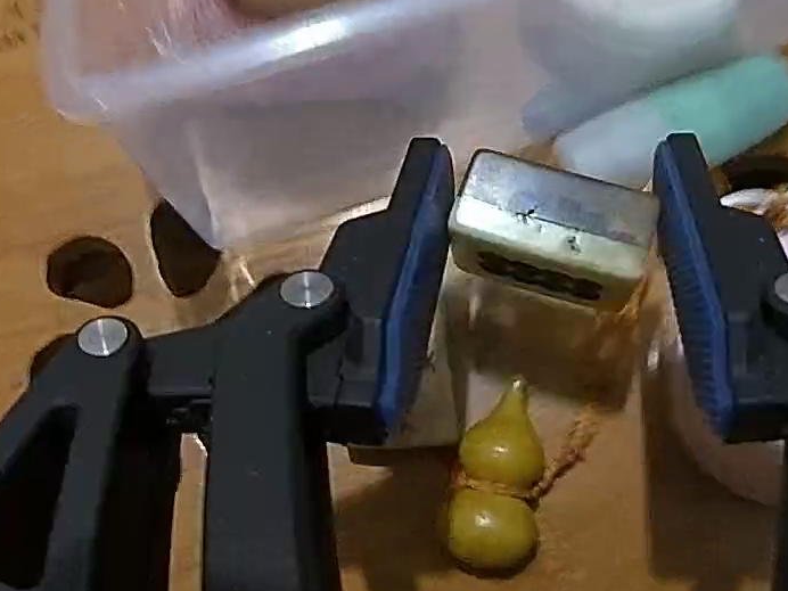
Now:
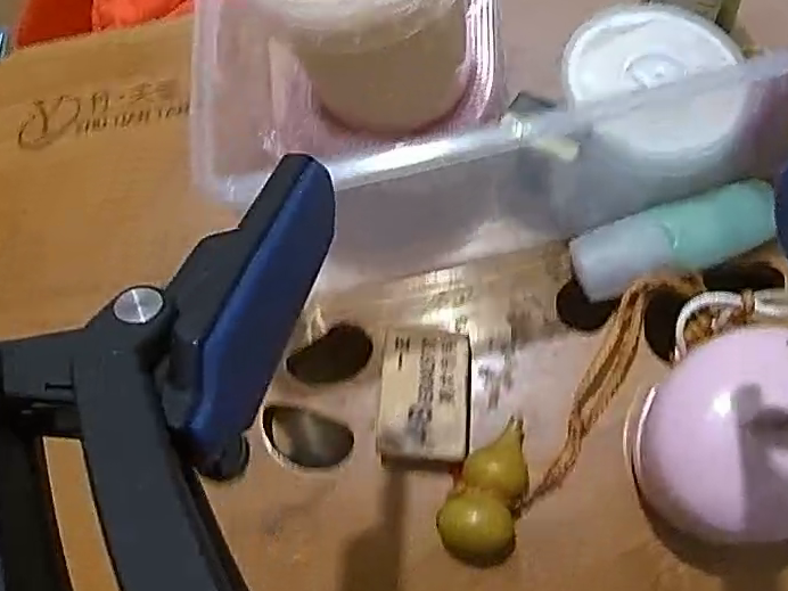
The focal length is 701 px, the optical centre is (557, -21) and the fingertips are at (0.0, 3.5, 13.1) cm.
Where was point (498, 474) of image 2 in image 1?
[507, 460]
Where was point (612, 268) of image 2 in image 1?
[609, 169]
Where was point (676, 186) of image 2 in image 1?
[675, 62]
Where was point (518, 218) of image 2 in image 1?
[483, 116]
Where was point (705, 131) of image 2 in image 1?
out of view
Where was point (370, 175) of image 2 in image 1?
[289, 59]
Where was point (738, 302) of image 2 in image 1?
[772, 199]
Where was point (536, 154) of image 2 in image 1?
[502, 21]
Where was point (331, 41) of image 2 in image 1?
out of view
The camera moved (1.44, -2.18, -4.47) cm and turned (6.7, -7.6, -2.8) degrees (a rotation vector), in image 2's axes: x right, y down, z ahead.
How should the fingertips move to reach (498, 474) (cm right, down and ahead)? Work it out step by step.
Same point in image 1: (507, 460)
Lens distortion: too large to triangulate
Depth ≈ 14.3 cm
Right of the camera ≈ -1.5 cm
Down from the camera ≈ 12.4 cm
Offset = (right, down, depth) - fingertips = (-1.5, 12.4, 14.3) - (0.0, 3.5, 13.1) = (-1.5, 8.9, 1.2) cm
Between the fingers? no
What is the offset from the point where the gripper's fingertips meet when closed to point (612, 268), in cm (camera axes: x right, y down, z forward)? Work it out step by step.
Same point in image 1: (609, 169)
Lens distortion: large, but it has little effect on this depth
Corrected for the turn = (609, 169) rotated by (-6.7, 7.6, 2.8) degrees = (696, 270)
Parallax in x = 696 - 612 = 84 px
Pixels from centre = 696 - 557 = 139 px
Depth = (focal length * move right - pixels from centre * move ahead) / parallax = (701 * 1.44 - 139 * (-4.47)) / 84 = (1009.44 - (-621.33)) / 84 = 1630.77 / 84 = 19.4 cm
Right of the camera ≈ 1.6 cm
Down from the camera ≈ 8.5 cm
Offset = (right, down, depth) - fingertips = (1.6, 8.5, 19.4) - (0.0, 3.5, 13.1) = (1.6, 5.0, 6.3) cm
Between the fingers? no
